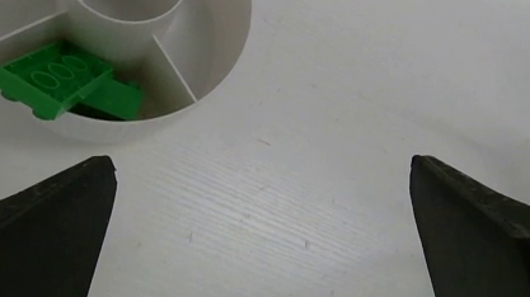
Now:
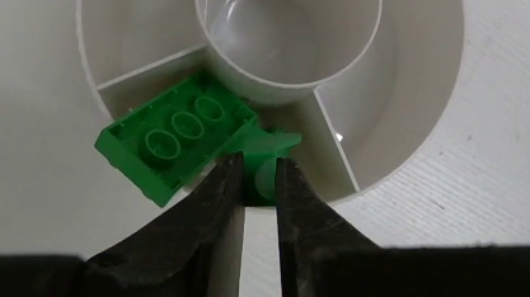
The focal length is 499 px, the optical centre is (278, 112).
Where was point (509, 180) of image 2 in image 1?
[313, 117]
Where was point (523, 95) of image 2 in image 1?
[311, 55]
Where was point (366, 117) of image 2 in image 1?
[199, 81]
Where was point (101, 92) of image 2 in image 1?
out of view
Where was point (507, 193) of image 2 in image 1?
[313, 127]
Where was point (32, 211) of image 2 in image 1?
out of view
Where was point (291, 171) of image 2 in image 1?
on the gripper
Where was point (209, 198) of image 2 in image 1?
on the gripper
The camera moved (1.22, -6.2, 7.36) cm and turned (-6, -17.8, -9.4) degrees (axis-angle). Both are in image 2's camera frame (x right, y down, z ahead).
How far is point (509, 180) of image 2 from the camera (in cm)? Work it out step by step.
Same point in image 1: (313, 117)
Lens distortion: small
Without the rotation = (313, 117) rotated by (6, 17.8, 9.4) degrees = (481, 82)
Parallax in y = 82 - 180 = -98 px
Pixels from centre = 82 - 112 = -30 px
Depth = (focal length · move down - pixels from centre · move ahead) / parallax = (499 · (-6.2) - (-30) · 7.36) / (-98) = (-3093.8 - (-220.8)) / (-98) = -2873 / (-98) = 29.3 cm
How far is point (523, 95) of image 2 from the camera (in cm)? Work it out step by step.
Same point in image 1: (311, 55)
Lens distortion: small
Without the rotation = (311, 55) rotated by (6, 17.8, 9.4) degrees = (492, 15)
Parallax in y = 15 - 95 = -80 px
Pixels from centre = 15 - 112 = -97 px
Depth = (focal length · move down - pixels from centre · move ahead) / parallax = (499 · (-6.2) - (-97) · 7.36) / (-80) = (-3093.8 - (-713.92)) / (-80) = -2379.88 / (-80) = 29.7 cm
